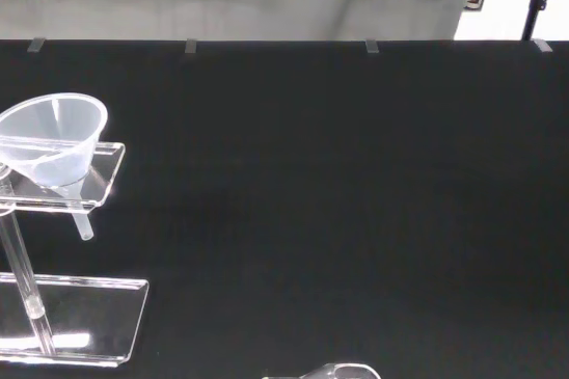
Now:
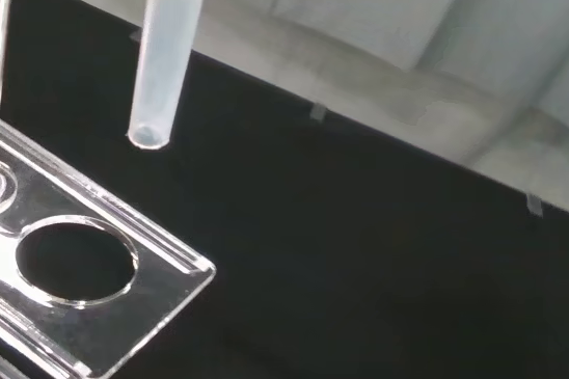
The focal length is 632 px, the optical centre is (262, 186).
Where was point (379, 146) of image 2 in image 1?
[242, 52]
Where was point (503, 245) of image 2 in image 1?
[347, 84]
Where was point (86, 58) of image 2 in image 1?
[5, 80]
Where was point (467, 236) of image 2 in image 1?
[321, 89]
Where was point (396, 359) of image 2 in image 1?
[285, 184]
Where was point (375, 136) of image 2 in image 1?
[238, 46]
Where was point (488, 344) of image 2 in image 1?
[345, 151]
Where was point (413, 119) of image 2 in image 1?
[277, 17]
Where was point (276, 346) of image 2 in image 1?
[205, 206]
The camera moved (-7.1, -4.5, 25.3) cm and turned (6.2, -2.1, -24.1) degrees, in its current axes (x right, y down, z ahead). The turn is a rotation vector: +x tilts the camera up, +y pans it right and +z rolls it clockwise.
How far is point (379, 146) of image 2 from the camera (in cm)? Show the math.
In image 1: (242, 52)
Lens distortion: small
With the camera's turn undone = (242, 52) rotated by (-6.2, 2.1, 24.1) degrees = (306, 128)
Parallax in x = 306 - 379 = -73 px
Pixels from centre = 306 - 262 = 44 px
Depth = (focal length * move right - pixels from centre * move ahead) / parallax = (632 * (-7.1) - 44 * 25.3) / (-73) = (-4487.2 - 1113.2) / (-73) = -5600.4 / (-73) = 76.7 cm
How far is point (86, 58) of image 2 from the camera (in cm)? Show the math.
In image 1: (5, 80)
Lens distortion: small
With the camera's turn undone = (5, 80) rotated by (-6.2, 2.1, 24.1) degrees = (85, 61)
Parallax in y = 61 - 58 = 3 px, too small to triangulate
Depth ~ 71.5 cm
